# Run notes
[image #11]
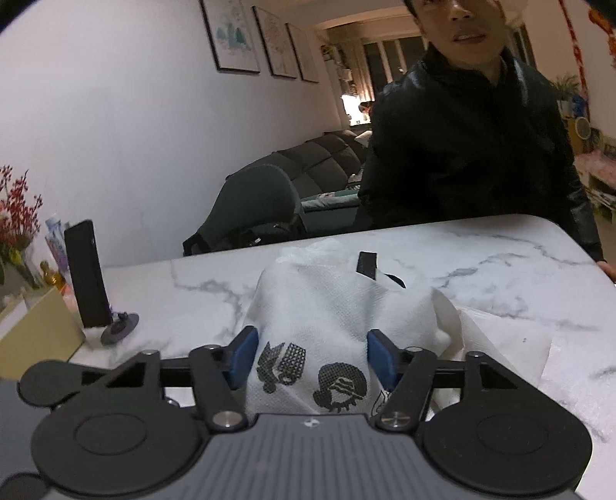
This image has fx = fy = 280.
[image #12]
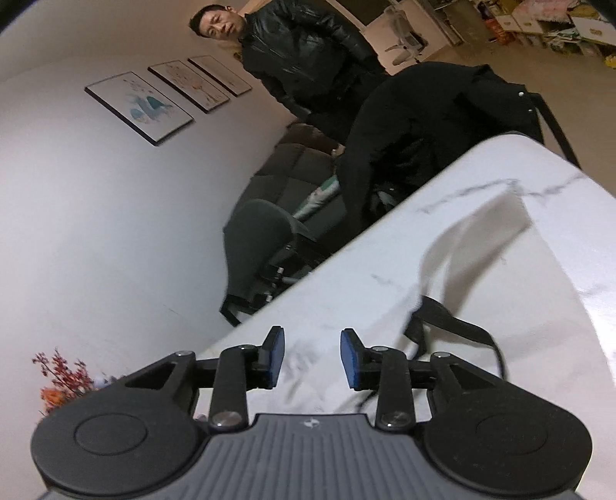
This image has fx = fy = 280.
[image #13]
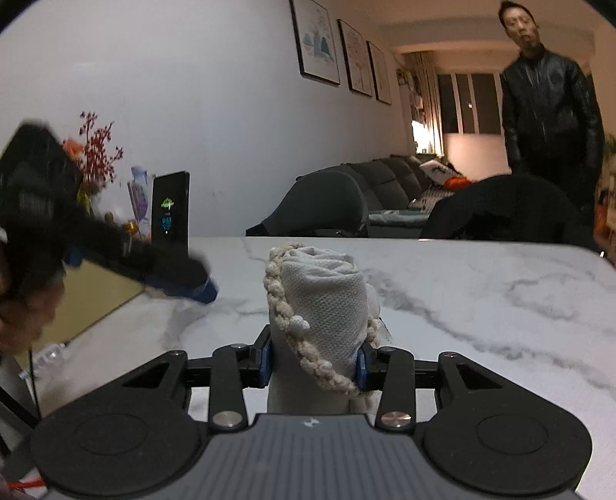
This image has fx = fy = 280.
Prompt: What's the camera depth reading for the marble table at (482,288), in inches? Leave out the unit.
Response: 12.9

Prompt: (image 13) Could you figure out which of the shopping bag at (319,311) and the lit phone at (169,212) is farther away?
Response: lit phone

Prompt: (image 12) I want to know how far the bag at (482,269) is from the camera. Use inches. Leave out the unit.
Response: 9.6

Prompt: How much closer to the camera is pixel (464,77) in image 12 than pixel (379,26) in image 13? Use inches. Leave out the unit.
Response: 75.3

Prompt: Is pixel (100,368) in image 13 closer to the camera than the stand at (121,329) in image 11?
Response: yes

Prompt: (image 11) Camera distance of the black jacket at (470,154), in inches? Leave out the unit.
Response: 17.0

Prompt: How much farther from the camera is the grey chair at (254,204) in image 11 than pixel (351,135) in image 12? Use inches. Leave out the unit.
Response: 19.1

